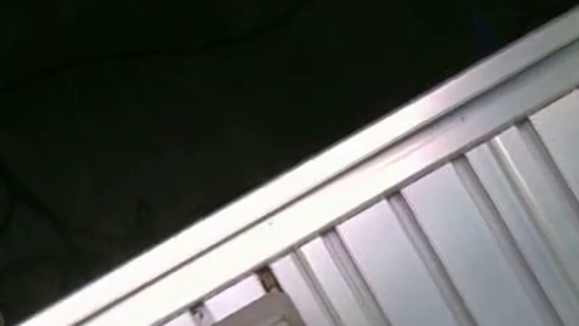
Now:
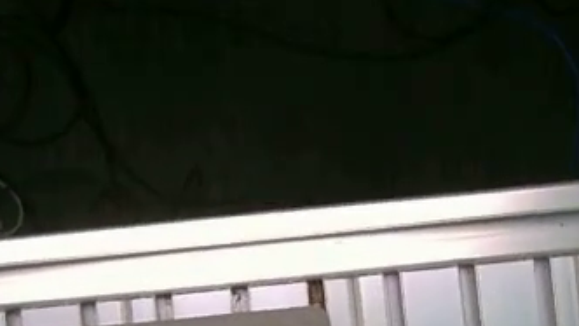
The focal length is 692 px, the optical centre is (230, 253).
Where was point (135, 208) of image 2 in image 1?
[101, 263]
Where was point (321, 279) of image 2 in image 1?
[267, 265]
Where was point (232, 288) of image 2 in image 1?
[190, 309]
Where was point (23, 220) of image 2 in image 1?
[4, 320]
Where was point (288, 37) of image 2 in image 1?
[172, 46]
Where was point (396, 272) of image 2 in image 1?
[333, 228]
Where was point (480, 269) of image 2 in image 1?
[407, 191]
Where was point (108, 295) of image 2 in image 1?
out of view
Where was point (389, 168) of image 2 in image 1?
[317, 124]
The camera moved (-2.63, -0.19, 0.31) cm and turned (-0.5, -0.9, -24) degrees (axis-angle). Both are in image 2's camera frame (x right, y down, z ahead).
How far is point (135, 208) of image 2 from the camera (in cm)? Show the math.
Match in image 1: (101, 263)
Lens distortion: small
Without the rotation = (101, 263) rotated by (0.5, 0.9, 24) degrees = (120, 206)
Disparity in x = 120 − 135 = -15 px
Pixels from centre = 120 − 230 = -110 px
Depth = (focal length × move right − pixels from centre × move ahead) / disparity = (692 × (-2.63) − (-110) × 0.31) / (-15) = (-1819.96 − (-34.1)) / (-15) = -1785.86 / (-15) = 119.1 cm
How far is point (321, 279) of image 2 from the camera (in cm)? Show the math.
Match in image 1: (267, 265)
Lens distortion: small
Without the rotation = (267, 265) rotated by (0.5, 0.9, 24) degrees = (271, 275)
Disparity in x = 271 − 321 = -50 px
Pixels from centre = 271 − 230 = 41 px
Depth = (focal length × move right − pixels from centre × move ahead) / disparity = (692 × (-2.63) − 41 × 0.31) / (-50) = (-1819.96 − 12.71) / (-50) = -1832.67 / (-50) = 36.7 cm
